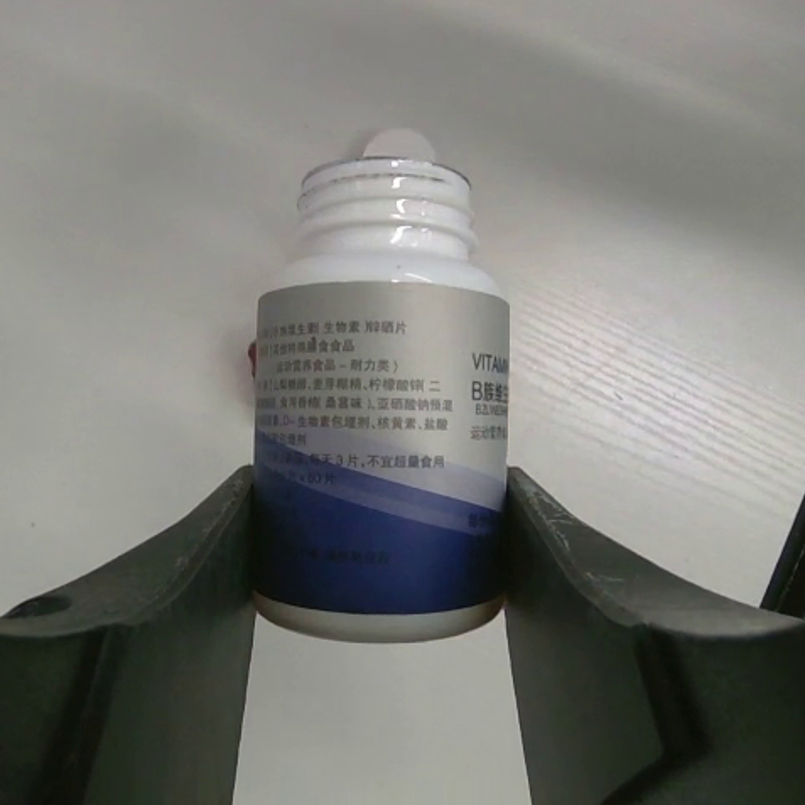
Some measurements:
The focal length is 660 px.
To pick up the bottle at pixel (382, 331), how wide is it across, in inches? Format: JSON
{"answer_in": 1.8}
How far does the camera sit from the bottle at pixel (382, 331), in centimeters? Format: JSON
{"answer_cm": 11.1}
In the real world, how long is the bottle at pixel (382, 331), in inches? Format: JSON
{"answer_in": 3.3}
